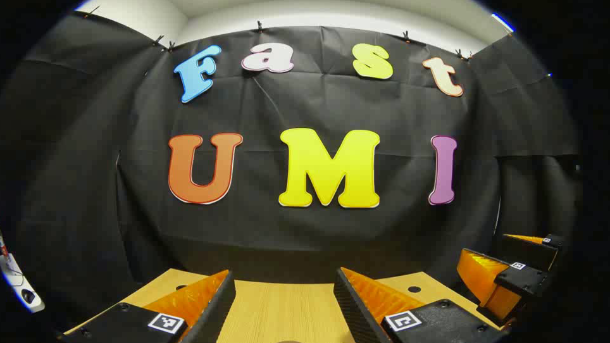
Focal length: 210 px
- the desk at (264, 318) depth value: 370 mm.
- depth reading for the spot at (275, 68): 716 mm.
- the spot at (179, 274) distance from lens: 519 mm.
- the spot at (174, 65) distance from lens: 687 mm.
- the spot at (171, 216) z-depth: 589 mm.
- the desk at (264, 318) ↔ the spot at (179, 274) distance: 380 mm.
